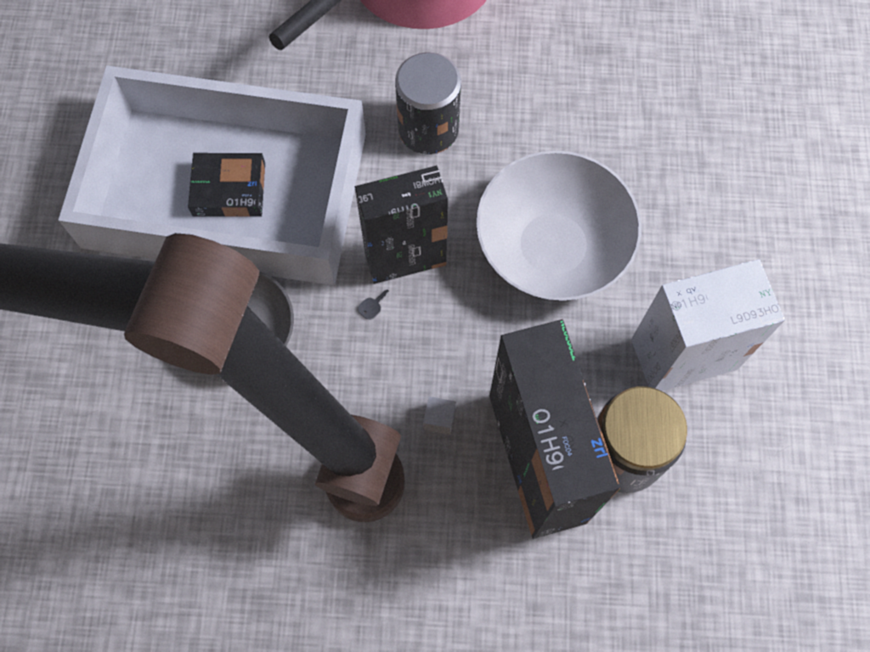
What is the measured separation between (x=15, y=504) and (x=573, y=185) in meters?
0.71

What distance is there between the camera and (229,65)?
1.26m

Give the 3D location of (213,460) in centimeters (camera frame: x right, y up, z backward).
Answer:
(-23.9, -14.5, -109.5)

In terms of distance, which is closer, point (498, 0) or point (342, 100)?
point (342, 100)

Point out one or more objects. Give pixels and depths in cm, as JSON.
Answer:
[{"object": "key", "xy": [371, 306], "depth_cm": 115.1}, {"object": "box", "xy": [403, 223], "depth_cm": 103.6}]

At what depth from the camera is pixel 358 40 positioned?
1.27 m

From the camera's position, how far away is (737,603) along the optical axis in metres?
1.05

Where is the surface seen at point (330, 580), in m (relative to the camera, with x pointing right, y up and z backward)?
(-0.108, -0.264, -1.053)

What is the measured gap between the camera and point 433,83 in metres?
1.13

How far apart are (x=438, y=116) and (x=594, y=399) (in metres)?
0.36

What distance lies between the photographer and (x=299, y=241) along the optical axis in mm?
1179

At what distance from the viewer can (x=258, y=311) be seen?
3.768 ft

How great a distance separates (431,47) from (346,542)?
0.62 metres

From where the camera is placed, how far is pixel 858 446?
1101 mm

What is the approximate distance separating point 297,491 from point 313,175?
377 mm

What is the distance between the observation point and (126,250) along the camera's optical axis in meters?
1.16

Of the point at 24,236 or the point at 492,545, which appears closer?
the point at 492,545

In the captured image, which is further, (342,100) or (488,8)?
(488,8)
